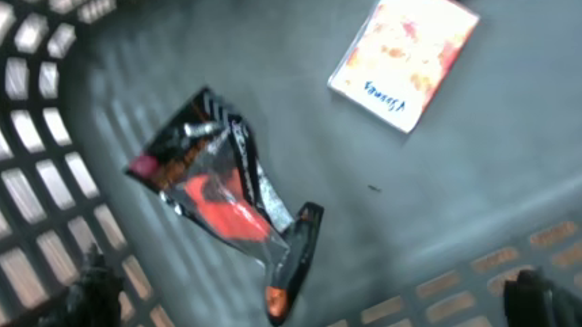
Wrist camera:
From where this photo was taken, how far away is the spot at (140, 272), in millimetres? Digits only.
281

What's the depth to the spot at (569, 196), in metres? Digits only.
0.262

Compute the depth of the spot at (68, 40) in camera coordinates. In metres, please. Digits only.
0.262

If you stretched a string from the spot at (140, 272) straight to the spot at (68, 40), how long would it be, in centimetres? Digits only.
14.6

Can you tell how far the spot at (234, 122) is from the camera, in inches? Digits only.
10.5

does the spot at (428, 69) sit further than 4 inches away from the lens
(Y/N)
Y

